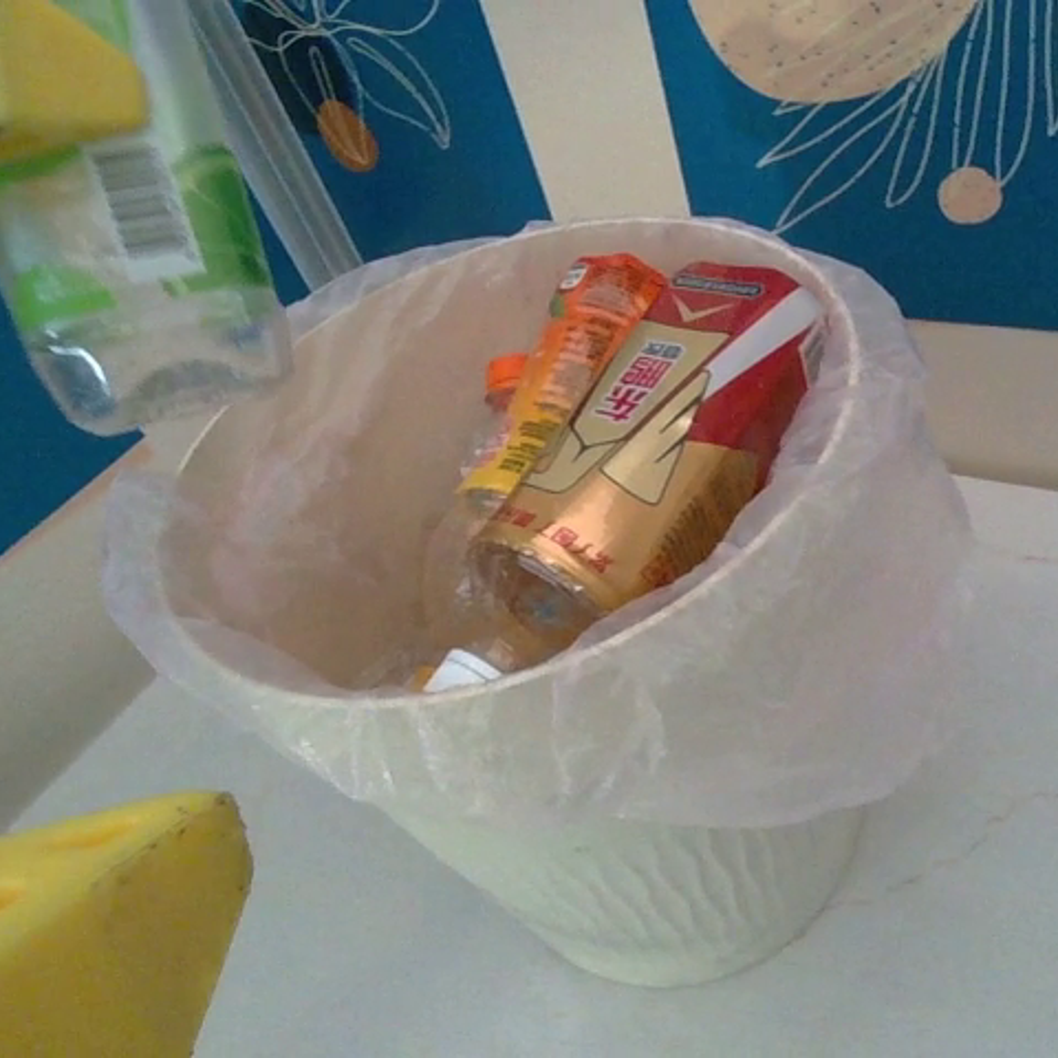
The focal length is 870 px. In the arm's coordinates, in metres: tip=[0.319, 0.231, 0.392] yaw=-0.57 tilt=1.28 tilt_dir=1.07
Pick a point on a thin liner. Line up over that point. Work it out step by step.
Thin liner: pixel (810, 664)
Going straight down, the gripper lands: below the picture
Offset right in the picture ≈ 0.015 m
Offset up in the picture ≈ 0.097 m
Picture right, in the arm's axes = (cos(yaw), sin(yaw)) = (cos(-0.57), sin(-0.57)) = (0.842, -0.540)
Picture up, in the arm's axes = (-sin(yaw), cos(yaw)) = (0.540, 0.842)
Move = offset right × picture right + offset up × picture up = 0.015 × (0.842, -0.540) + 0.097 × (0.540, 0.842) = (0.065, 0.074) m
New position = tip + move = (0.319, 0.231) + (0.065, 0.074) = (0.384, 0.305) m
Distance to move = √(0.065² + 0.074²) = 0.098 m
Lined up before the move (within 0.02 m)? 0.098 ≥ 0.02, so no
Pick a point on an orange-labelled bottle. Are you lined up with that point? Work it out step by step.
Orange-labelled bottle: pixel (560, 364)
Going straight down, the gripper lands: below the picture
Offset right in the picture ≈ -0.064 m
Offset up in the picture ≈ 0.249 m
Picture right, in the arm's axes = (cos(yaw), sin(yaw)) = (cos(-0.57), sin(-0.57)) = (0.842, -0.540)
Picture up, in the arm's axes = (-sin(yaw), cos(yaw)) = (0.540, 0.842)
Move = offset right × picture right + offset up × picture up = -0.064 × (0.842, -0.540) + 0.249 × (0.540, 0.842) = (0.081, 0.244) m
New position = tip + move = (0.319, 0.231) + (0.081, 0.244) = (0.400, 0.475) m
Distance to move = √(0.081² + 0.244²) = 0.257 m
Lined up (within 0.02 m)? 0.257 ≥ 0.02, so no
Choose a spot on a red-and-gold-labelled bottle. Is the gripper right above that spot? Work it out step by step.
Red-and-gold-labelled bottle: pixel (677, 430)
Going straight down, the gripper lands: below the picture
Offset right in the picture ≈ -0.014 m
Offset up in the picture ≈ 0.166 m
Picture right, in the arm's axes = (cos(yaw), sin(yaw)) = (cos(-0.57), sin(-0.57)) = (0.842, -0.540)
Picture up, in the arm's axes = (-sin(yaw), cos(yaw)) = (0.540, 0.842)
Move = offset right × picture right + offset up × picture up = -0.014 × (0.842, -0.540) + 0.166 × (0.540, 0.842) = (0.078, 0.147) m
New position = tip + move = (0.319, 0.231) + (0.078, 0.147) = (0.397, 0.378) m
Distance to move = √(0.078² + 0.147²) = 0.166 m
Lined up (within 0.02 m)? 0.166 ≥ 0.02, so no
